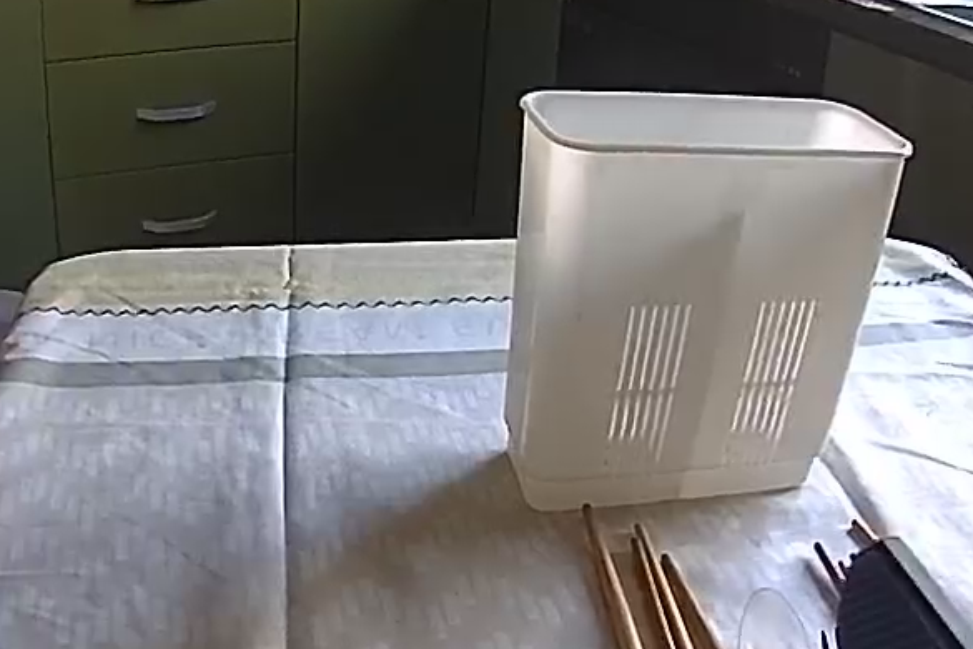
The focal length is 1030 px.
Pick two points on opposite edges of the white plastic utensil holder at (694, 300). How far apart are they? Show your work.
Physical size: about 16.6 cm
Edge pixels: (691, 499), (718, 96)
Size in pixels = sqrt((718 - 691)^2 + (499 - 96)^2) = 404 px
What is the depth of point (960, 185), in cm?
105.0
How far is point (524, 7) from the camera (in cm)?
186.0
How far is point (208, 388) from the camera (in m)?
0.476
